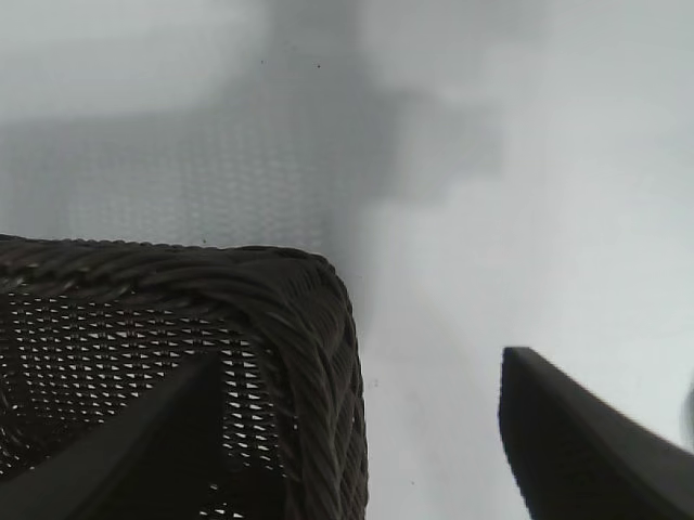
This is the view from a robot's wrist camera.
Work out whether point (580, 416) or point (39, 167) is the more distant one. Reply in plain English.
Point (39, 167) is more distant.
Calculate the distance from point (118, 503) to point (580, 416). Answer in centimeters. Reply in plain English.
Estimated: 6.8 centimetres.
Compared to point (594, 210), how much farther from the lens is point (390, 428) in centimeters? Reply in plain English.
Point (390, 428) is 4.1 centimetres farther back.
